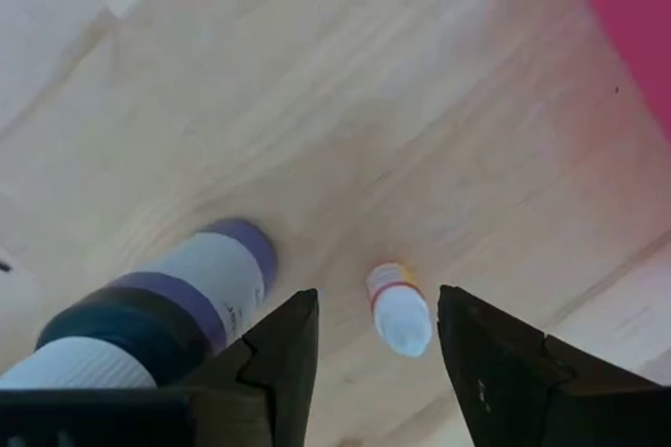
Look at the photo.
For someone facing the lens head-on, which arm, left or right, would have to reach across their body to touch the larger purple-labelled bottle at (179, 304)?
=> left
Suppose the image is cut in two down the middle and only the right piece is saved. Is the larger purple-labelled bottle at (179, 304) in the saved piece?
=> no
